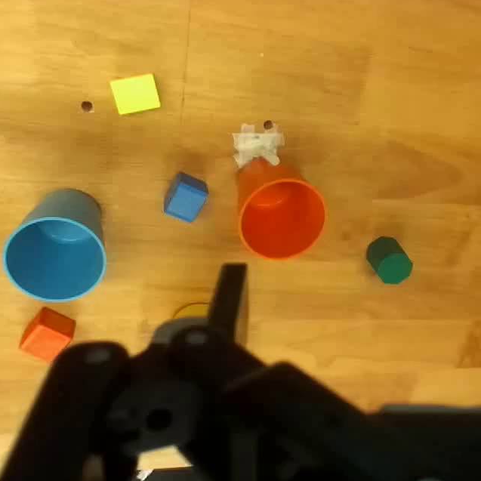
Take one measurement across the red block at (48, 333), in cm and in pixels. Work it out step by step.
True span ≈ 4.5 cm
Opposite edges: (38, 356), (58, 313)
Span in pixels = √((58 - 38)² + (356 - 313)²) = 47 px
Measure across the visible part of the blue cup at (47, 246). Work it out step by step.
True span ≈ 8.4 cm
Opposite edges: (4, 252), (103, 240)
Span in pixels = √((103 - 4)² + (252 - 240)²) = 100 px
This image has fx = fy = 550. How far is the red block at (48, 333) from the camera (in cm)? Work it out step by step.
Depth = focal length × true span / span in pixels = 550 × 4.5 / 47 = 52.7 cm
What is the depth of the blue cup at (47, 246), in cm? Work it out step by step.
Depth = focal length × true span / span in pixels = 550 × 8.4 / 100 = 46.2 cm
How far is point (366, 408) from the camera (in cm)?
71.4
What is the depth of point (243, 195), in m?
0.482
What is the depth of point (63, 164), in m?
0.494
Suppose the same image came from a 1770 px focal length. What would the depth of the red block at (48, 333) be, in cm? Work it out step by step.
Depth = focal length × true span / span in pixels = 1770 × 4.5 / 47 = 169.5 cm
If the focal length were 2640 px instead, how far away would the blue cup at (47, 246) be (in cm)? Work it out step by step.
Depth = focal length × true span / span in pixels = 2640 × 8.4 / 100 = 221.8 cm
